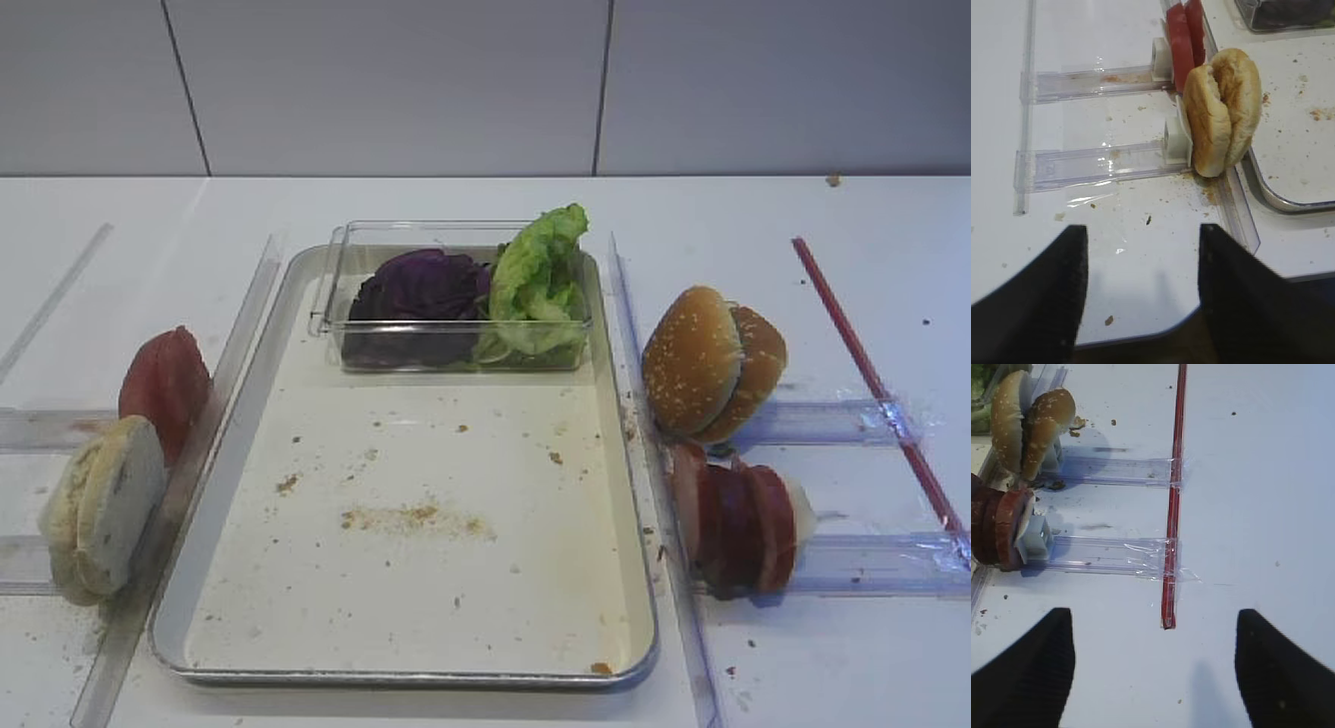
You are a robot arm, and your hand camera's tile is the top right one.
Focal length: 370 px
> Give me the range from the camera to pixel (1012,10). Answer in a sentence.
Pixel (1012,10) has a depth from the camera of 44.0 cm.
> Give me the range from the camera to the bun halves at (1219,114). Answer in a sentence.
The bun halves at (1219,114) has a depth from the camera of 25.7 cm.
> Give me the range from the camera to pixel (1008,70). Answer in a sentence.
Pixel (1008,70) has a depth from the camera of 38.7 cm.
